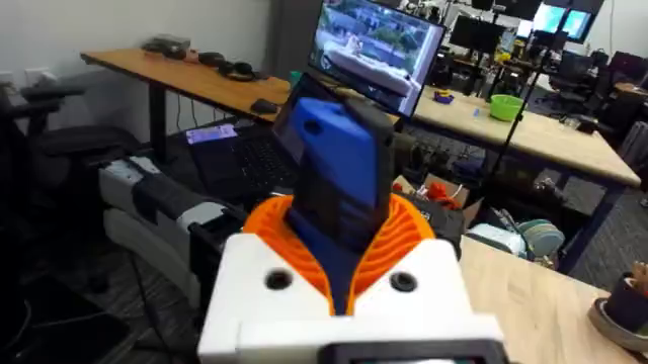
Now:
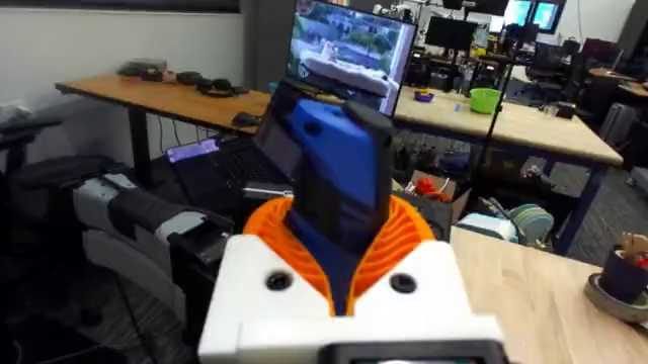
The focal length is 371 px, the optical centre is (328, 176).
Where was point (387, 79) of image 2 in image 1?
[409, 79]
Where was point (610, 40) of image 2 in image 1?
[640, 56]
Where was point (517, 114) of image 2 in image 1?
[537, 124]
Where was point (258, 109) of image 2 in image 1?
[278, 97]
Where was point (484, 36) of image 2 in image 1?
[510, 40]
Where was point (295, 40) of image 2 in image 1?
[320, 31]
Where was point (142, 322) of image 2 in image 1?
[147, 293]
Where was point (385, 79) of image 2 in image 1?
[407, 79]
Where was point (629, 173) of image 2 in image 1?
[644, 194]
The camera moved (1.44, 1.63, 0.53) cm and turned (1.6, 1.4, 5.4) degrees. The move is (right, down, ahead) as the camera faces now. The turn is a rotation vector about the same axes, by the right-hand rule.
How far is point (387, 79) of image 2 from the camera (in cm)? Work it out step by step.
Same point in image 1: (409, 79)
Lens distortion: small
With the camera's turn undone = (409, 79) rotated by (-1.6, -1.4, -5.4) degrees = (390, 84)
Parallax in y = 84 - 79 = 5 px, too small to triangulate
Depth by eye ≈ 143.1 cm
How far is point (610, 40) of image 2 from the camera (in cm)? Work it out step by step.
Same point in image 1: (640, 56)
Lens distortion: small
With the camera's turn undone = (640, 56) rotated by (-1.6, -1.4, -5.4) degrees = (610, 42)
Parallax in y = 42 - 40 = 2 px, too small to triangulate
Depth by eye ≈ 562.4 cm
